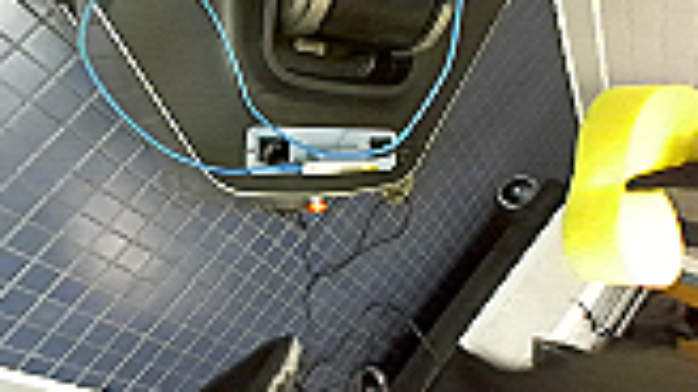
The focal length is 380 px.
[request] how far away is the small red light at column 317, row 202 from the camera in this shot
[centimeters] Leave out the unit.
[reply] 49.0
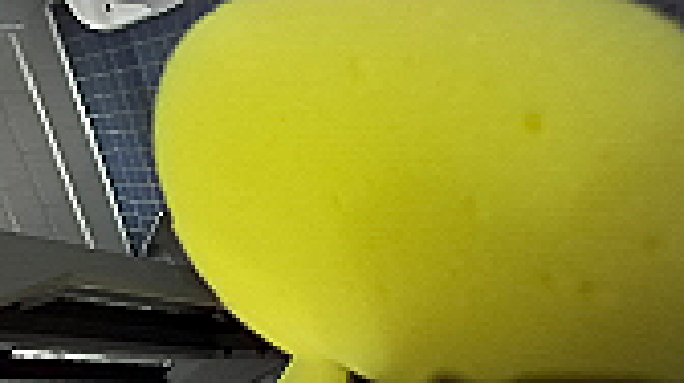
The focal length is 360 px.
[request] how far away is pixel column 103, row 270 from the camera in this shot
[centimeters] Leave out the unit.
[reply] 28.0
